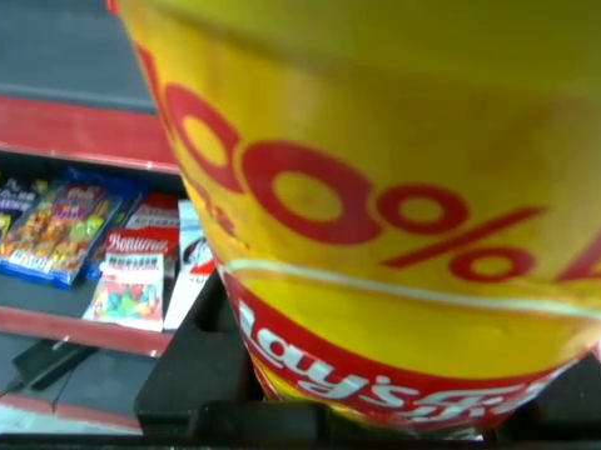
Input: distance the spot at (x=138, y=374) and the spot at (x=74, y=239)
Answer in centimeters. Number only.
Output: 43.8
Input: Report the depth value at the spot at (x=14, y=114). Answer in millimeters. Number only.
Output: 325
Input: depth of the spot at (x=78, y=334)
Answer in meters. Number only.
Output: 0.689
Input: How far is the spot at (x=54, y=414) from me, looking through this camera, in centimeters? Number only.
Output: 100.6
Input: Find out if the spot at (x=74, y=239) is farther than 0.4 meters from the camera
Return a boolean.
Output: true
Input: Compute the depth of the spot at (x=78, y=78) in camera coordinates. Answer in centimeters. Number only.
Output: 33.9
